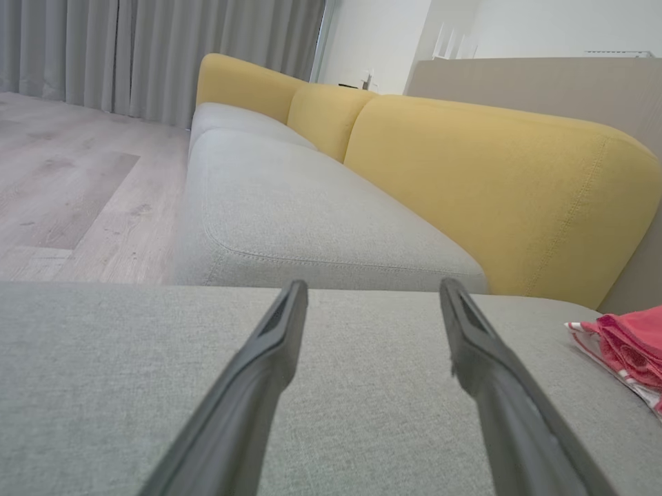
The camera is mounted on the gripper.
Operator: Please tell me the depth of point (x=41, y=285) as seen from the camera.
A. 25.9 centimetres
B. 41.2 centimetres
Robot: A
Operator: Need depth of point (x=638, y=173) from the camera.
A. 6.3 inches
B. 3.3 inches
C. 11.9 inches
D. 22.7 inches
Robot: D
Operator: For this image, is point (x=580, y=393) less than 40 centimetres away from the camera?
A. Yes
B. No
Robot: A
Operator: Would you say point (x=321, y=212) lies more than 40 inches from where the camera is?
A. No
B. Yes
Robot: A
